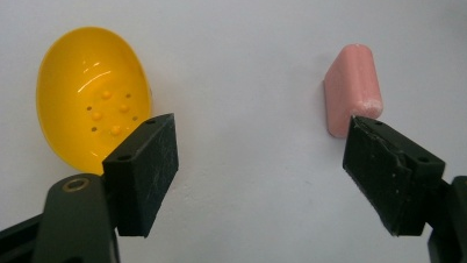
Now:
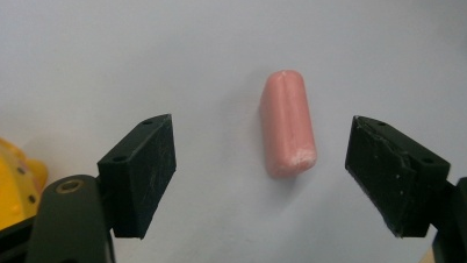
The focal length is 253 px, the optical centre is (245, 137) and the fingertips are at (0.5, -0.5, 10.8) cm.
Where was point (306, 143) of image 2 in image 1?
[375, 95]
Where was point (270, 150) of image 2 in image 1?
[337, 106]
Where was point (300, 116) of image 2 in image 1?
[370, 76]
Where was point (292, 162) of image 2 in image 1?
[364, 106]
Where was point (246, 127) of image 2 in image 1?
[310, 95]
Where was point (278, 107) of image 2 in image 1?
[351, 68]
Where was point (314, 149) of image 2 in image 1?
[381, 101]
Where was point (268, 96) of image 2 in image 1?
[340, 61]
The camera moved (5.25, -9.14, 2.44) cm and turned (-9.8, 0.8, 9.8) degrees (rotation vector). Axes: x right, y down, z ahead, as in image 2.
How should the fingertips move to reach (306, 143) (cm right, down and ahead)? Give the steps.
In image 1: (375, 95)
Lens distortion: small
With the camera's turn undone = (375, 95) rotated by (9.8, -0.8, -9.8) degrees = (364, 27)
Parallax in y = 27 - 143 = -116 px
Pixels from centre = 27 - 137 = -110 px
Depth = (focal length * move down - pixels from centre * move ahead) / parallax = (253 * (-9.14) - (-110) * 2.44) / (-116) = (-2312.42 - (-268.4)) / (-116) = -2044.02 / (-116) = 17.6 cm
Right of the camera = (x - centre x) * depth / focal length = (306 - 245) * 17.6 / 253 = 4.2 cm
Down from the camera = (y - centre y) * depth / focal length = (143 - 137) * 17.6 / 253 = 0.4 cm
Offset = (right, down, depth) - fingertips = (4.2, 0.4, 17.6) - (0.5, -0.5, 10.8) = (3.7, 0.9, 6.8) cm
Between the fingers? no
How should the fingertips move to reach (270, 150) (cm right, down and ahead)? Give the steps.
In image 1: (337, 106)
Lens distortion: small
With the camera's turn undone = (337, 106) rotated by (9.8, -0.8, -9.8) degrees = (326, 45)
Parallax in y = 45 - 150 = -105 px
Pixels from centre = 45 - 137 = -92 px
Depth = (focal length * move down - pixels from centre * move ahead) / parallax = (253 * (-9.14) - (-92) * 2.44) / (-105) = (-2312.42 - (-224.48)) / (-105) = -2087.94 / (-105) = 19.9 cm
Right of the camera = (x - centre x) * depth / focal length = (270 - 245) * 19.9 / 253 = 2.0 cm
Down from the camera = (y - centre y) * depth / focal length = (150 - 137) * 19.9 / 253 = 1.0 cm
Offset = (right, down, depth) - fingertips = (2.0, 1.0, 19.9) - (0.5, -0.5, 10.8) = (1.5, 1.5, 9.1) cm
Between the fingers? no
